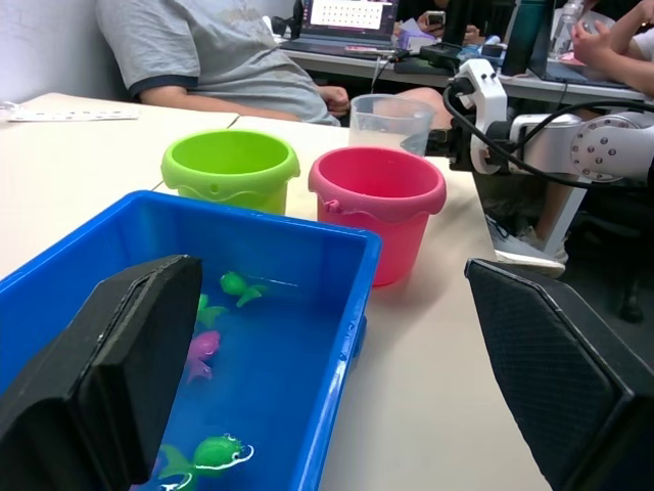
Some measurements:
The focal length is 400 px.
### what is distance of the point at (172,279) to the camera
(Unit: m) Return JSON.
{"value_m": 0.076}

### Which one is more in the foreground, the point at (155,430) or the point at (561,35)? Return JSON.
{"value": "point at (155,430)"}

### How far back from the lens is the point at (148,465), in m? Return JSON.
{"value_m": 0.066}

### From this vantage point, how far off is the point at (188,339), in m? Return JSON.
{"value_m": 0.087}

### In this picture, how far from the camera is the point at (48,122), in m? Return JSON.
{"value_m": 0.701}

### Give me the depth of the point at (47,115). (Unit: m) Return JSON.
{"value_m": 0.704}

